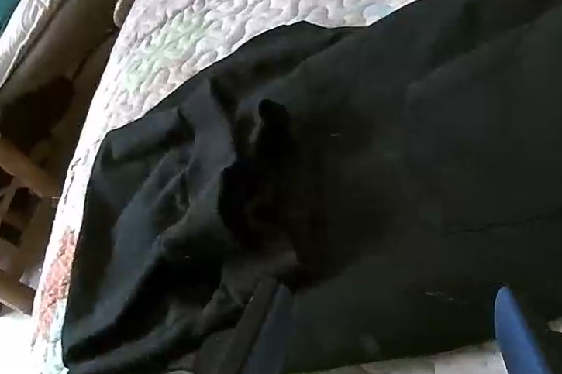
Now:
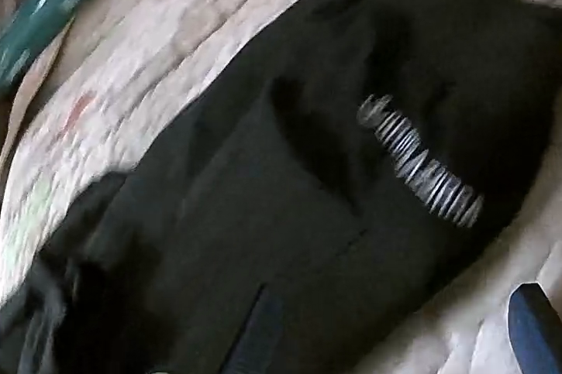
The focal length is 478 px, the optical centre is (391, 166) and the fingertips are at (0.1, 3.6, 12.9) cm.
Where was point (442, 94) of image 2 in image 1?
out of view
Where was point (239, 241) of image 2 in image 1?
[496, 144]
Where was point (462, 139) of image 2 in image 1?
out of view
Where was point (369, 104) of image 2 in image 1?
out of view
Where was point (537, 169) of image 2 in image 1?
out of view
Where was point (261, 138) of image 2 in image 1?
[553, 53]
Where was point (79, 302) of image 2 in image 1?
[257, 150]
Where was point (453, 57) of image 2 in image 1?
out of view
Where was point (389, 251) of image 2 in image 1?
out of view
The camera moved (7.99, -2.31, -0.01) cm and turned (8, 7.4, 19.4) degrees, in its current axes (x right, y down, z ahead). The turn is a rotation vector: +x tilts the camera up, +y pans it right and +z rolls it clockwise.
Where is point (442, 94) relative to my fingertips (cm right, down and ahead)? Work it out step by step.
Same point in image 1: out of view, so can't triangulate
Estimated depth ≈ 15.5 cm
Right of the camera = (x − centre x) × depth ÷ focal length = (442 − 391) × 15.5 ÷ 478 = 1.7 cm
Down from the camera = (y − centre y) × depth ÷ focal length = (94 − 166) × 15.5 ÷ 478 = -2.3 cm
Offset = (right, down, depth) − fingertips = (1.7, -2.3, 15.5) − (0.1, 3.6, 12.9) = (1.6, -5.9, 2.6) cm
Between the fingers? no
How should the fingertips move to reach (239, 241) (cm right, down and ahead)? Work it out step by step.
Same point in image 1: (496, 144)
Lens distortion: small
Without the rotation = (496, 144) rotated by (-8, -7.4, -19.4) degrees = (432, 187)
Shift in x = 432 − 239 = 193 px
Pixels from centre = 432 − 391 = 41 px
Depth = (focal length × move right − pixels from centre × move ahead) ÷ shift = (478 × 7.99 − 41 × (-0.01)) ÷ 193 = (3819.22 − (-0.41)) ÷ 193 = 3819.63 ÷ 193 = 19.8 cm
Right of the camera ≈ -6.6 cm
Down from the camera ≈ 3.2 cm
Offset = (right, down, depth) − fingertips = (-6.6, 3.2, 19.8) − (0.1, 3.6, 12.9) = (-6.7, -0.4, 6.9) cm
Between the fingers? no
